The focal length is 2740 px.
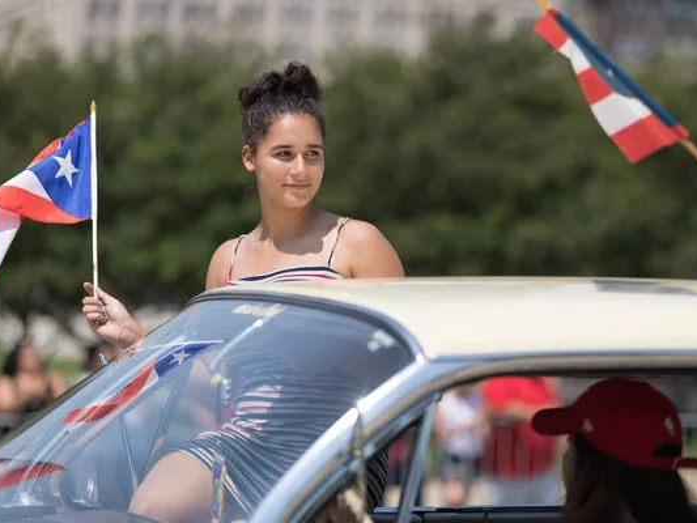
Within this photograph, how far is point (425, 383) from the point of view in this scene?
4.34 metres

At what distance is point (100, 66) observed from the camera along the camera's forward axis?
52.1m

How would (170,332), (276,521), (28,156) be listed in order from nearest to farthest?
(276,521) < (170,332) < (28,156)

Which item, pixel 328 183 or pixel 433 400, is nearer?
pixel 433 400

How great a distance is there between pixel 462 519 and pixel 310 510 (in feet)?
12.0

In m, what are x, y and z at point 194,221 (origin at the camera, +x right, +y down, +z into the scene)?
(-2.88, -0.74, 51.06)

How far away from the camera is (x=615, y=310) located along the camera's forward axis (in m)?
4.88

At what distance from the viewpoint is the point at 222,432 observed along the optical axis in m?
5.26

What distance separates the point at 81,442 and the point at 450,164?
4460cm

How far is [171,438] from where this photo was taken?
18.0 ft

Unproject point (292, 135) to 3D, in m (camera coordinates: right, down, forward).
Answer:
(-0.15, -0.34, 7.31)

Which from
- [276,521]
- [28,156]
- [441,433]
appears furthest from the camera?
[28,156]

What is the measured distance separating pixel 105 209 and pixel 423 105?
6.42 metres

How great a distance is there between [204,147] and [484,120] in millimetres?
5398

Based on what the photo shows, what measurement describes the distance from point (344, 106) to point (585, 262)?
5304 mm

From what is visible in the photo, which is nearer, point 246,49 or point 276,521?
point 276,521

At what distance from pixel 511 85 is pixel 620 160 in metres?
2.89

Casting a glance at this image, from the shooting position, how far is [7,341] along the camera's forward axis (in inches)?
2338

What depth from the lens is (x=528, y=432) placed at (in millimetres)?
22377

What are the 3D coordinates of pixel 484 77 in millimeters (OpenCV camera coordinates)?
(2574, -3477, 51825)

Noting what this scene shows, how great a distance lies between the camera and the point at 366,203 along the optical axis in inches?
1995

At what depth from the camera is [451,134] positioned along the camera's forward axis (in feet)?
165

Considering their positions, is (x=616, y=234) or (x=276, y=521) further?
(x=616, y=234)
